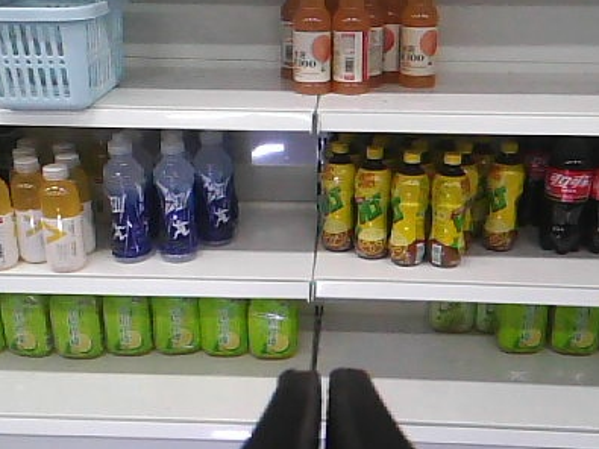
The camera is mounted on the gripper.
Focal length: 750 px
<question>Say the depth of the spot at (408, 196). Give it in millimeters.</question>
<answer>1280 mm</answer>
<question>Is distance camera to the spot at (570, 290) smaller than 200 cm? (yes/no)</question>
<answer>yes</answer>
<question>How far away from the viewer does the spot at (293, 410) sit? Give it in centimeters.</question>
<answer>10.2 cm</answer>
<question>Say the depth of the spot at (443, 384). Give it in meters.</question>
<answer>1.425 m</answer>
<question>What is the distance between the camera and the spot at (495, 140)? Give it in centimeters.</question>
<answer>135.5 cm</answer>
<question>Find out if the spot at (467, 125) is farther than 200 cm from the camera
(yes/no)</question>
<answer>no</answer>
